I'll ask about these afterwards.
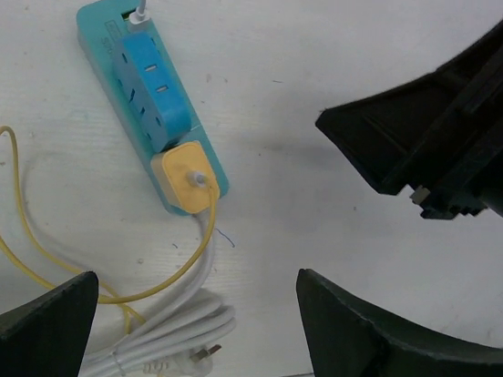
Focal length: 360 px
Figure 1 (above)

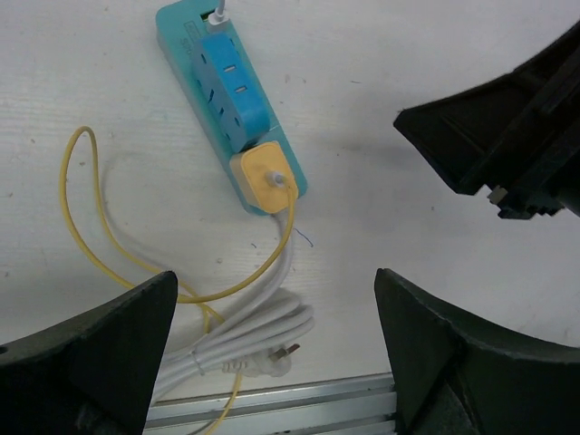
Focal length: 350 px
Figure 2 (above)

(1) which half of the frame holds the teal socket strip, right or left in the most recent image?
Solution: left
